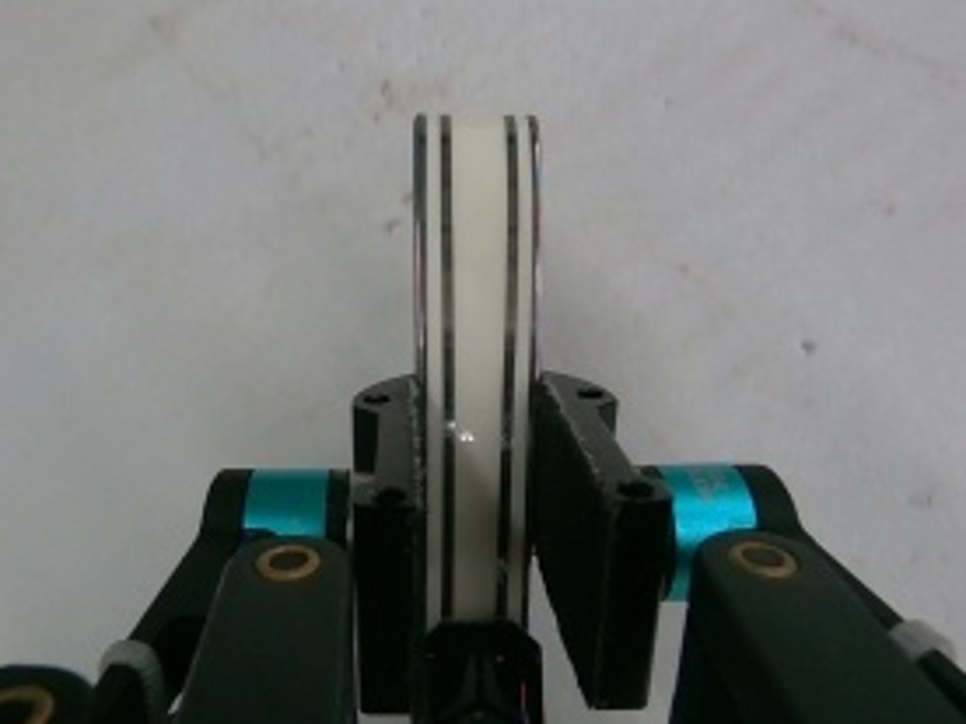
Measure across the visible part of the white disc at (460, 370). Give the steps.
Real size ≈ 1.5 cm
Edges: (418, 370), (533, 370)
Size in pixels = 533 - 418 = 115 px
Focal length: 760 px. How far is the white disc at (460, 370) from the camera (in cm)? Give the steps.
Distance from the camera = focal length · real size / size in pixels = 760 · 1.5 / 115 = 9.9 cm
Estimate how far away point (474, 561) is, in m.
0.10
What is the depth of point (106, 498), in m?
0.15
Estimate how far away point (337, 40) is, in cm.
19.2
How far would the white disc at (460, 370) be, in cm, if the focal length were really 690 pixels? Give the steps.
Distance from the camera = focal length · real size / size in pixels = 690 · 1.5 / 115 = 9.0 cm
